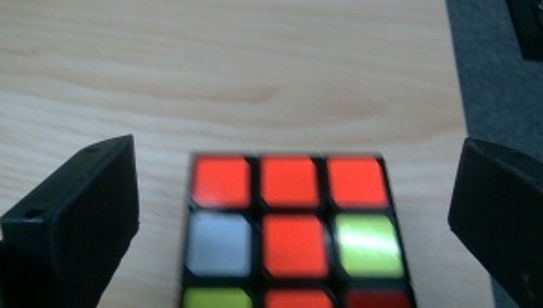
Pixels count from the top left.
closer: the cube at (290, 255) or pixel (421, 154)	cube at (290, 255)
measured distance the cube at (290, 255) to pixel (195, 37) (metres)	0.17
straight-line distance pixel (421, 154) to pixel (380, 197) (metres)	0.09
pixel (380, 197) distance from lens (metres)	0.10
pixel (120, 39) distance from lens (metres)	0.22
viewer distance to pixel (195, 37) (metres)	0.22
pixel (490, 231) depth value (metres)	0.08
